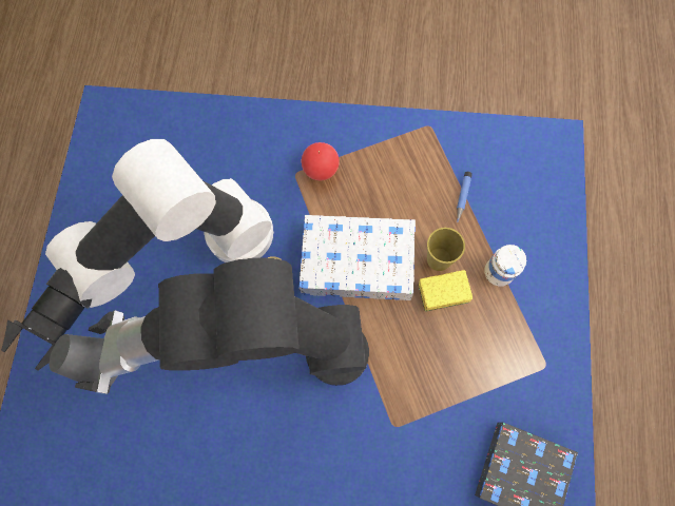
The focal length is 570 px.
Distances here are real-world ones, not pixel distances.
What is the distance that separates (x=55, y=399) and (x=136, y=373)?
6.47 inches

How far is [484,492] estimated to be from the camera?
3.328ft

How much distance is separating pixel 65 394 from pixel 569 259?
1052 millimetres

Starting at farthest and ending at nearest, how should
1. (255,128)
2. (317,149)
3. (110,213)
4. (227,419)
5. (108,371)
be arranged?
(255,128) > (317,149) > (227,419) > (110,213) > (108,371)

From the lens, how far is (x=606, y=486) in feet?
5.40

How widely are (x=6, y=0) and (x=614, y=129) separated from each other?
2317 mm

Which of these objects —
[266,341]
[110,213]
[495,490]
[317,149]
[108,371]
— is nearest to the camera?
[266,341]

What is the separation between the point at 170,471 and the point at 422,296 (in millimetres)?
591

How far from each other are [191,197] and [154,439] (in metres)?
0.53

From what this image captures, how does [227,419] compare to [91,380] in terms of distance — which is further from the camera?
[227,419]

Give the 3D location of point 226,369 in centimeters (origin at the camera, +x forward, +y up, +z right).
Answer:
(113.6, -23.2, -22.1)

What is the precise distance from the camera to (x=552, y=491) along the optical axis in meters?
1.01

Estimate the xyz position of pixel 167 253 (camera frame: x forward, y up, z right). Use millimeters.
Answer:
(1211, -1, -361)

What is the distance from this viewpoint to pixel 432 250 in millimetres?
1193

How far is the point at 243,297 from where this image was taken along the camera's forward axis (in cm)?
63.4

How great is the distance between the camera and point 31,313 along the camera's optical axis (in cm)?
98.6

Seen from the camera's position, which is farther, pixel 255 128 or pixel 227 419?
pixel 255 128

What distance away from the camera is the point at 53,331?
3.260ft

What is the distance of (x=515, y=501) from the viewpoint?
1.01m

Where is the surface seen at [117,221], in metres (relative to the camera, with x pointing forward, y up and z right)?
(0.906, 0.049, -0.349)

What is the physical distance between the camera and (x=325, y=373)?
3.183 feet

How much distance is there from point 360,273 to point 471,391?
31.6cm
